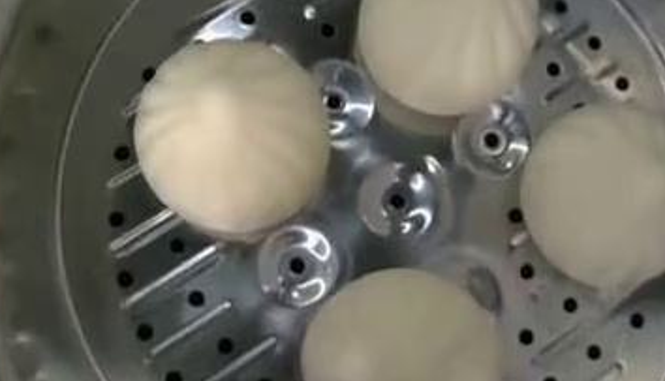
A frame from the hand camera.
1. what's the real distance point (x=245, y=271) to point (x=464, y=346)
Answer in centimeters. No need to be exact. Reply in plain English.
Measured point to point, point (x=245, y=271) and point (x=464, y=346) are 10 cm apart.
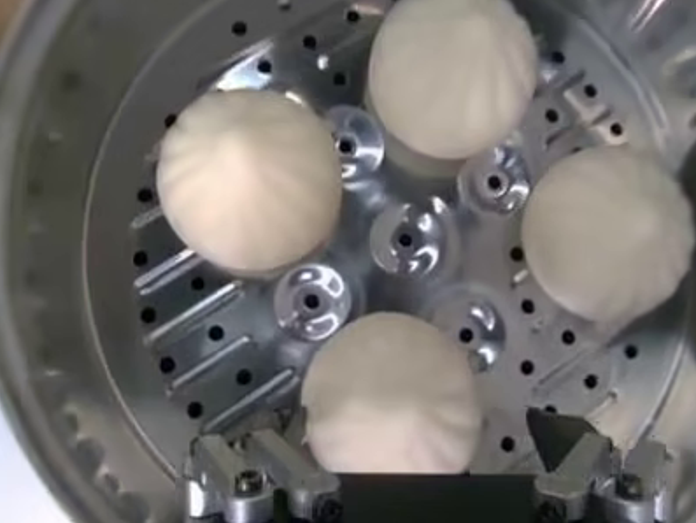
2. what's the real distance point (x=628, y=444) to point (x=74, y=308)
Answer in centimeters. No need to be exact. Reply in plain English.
Measured point to point, point (x=628, y=444) and point (x=74, y=308) are 25 cm apart.
